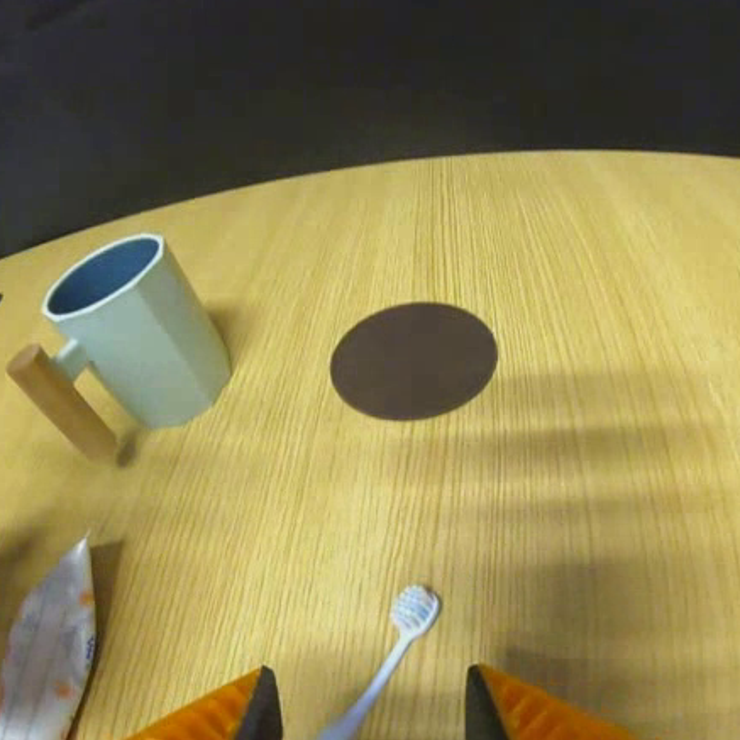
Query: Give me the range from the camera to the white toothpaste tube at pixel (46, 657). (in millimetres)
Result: 196 mm
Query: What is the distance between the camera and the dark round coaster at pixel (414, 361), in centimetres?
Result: 29.0 cm
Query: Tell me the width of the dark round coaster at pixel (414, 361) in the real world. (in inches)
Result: 3.6 in
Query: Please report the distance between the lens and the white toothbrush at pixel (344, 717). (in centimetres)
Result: 18.3 cm
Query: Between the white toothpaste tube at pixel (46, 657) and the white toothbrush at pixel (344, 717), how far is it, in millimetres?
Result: 135 mm
